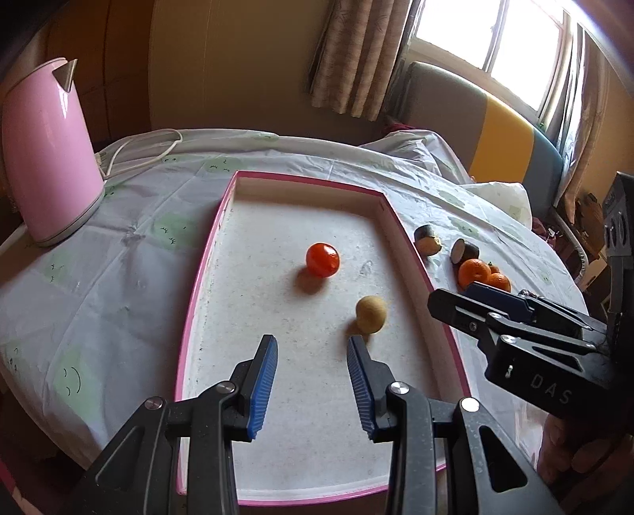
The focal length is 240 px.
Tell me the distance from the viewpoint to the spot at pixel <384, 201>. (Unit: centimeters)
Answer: around 28.5 cm
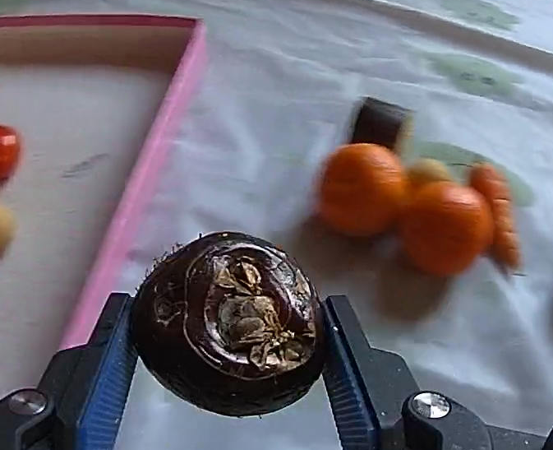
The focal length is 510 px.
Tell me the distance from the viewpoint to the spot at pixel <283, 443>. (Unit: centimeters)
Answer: around 16.7 cm
